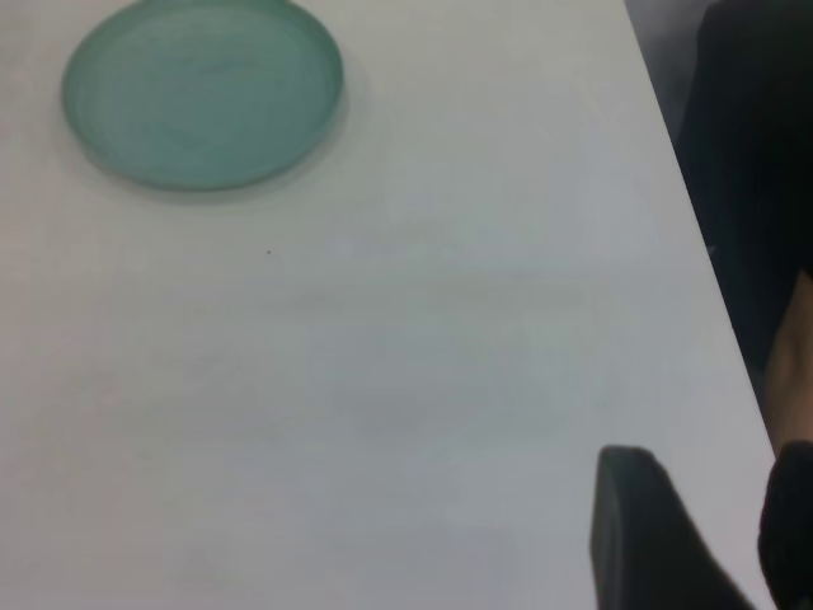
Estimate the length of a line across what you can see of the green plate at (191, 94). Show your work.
Real size ≈ 20.2 cm
Edge pixels: (62, 95), (339, 95)
Apparent size = 339 − 62 = 277 px
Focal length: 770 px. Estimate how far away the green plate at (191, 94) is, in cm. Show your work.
Distance = focal length × real size ÷ apparent size = 770 × 20.2 ÷ 277 = 56.2 cm
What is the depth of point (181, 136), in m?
0.56
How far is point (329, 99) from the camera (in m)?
0.58
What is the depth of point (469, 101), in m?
0.60
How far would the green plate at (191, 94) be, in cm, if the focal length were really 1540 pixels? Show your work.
Distance = focal length × real size ÷ apparent size = 1540 × 20.2 ÷ 277 = 112.3 cm
